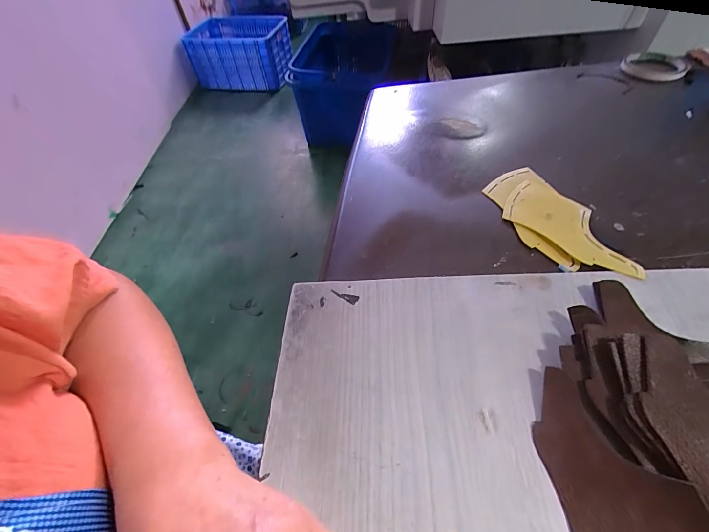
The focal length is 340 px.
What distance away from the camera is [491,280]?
0.988 ft

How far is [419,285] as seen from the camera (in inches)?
11.98

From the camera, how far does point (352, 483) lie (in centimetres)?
20.9

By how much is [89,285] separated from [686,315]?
47.9 centimetres

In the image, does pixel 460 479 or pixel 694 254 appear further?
pixel 694 254

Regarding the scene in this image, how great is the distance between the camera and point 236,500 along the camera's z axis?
180 millimetres

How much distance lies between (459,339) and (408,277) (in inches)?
2.85

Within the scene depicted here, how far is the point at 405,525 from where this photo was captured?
19.9cm

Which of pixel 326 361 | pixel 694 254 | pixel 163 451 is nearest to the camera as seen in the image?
pixel 163 451

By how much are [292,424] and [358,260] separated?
15.9cm

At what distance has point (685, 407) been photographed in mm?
196

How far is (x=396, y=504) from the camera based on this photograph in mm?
204

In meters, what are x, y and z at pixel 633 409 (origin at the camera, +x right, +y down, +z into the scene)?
(0.170, 0.087, 0.205)

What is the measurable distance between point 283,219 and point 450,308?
150.8cm

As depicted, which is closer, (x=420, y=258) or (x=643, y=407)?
(x=643, y=407)

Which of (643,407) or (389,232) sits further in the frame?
(389,232)

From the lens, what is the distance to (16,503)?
15.7 cm

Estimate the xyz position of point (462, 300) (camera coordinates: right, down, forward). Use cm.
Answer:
(9.3, 3.0, 29.0)

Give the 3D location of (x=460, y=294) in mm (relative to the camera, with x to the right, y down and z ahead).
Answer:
(92, 25, 294)

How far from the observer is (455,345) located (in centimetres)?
26.2

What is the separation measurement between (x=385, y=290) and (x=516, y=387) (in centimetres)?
12.5

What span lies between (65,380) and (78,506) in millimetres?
95

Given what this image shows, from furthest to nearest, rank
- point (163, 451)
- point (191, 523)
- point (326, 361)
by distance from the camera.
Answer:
point (326, 361)
point (163, 451)
point (191, 523)
